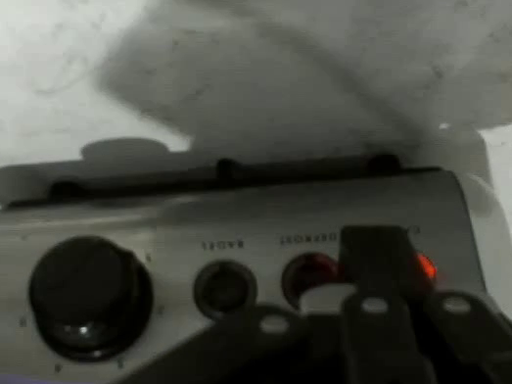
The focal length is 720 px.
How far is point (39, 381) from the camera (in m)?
0.18
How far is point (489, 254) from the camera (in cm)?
18.8
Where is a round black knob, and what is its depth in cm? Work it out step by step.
Location: (87, 297)
Opposite edges: (65, 240), (116, 353)
Span in pixels = √((116 - 65)² + (353 - 240)²) = 124 px
Real span ≈ 3.1 cm
Depth = focal length · real span / span in pixels = 720 · 3.1 / 124 = 18.0 cm
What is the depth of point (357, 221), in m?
0.20
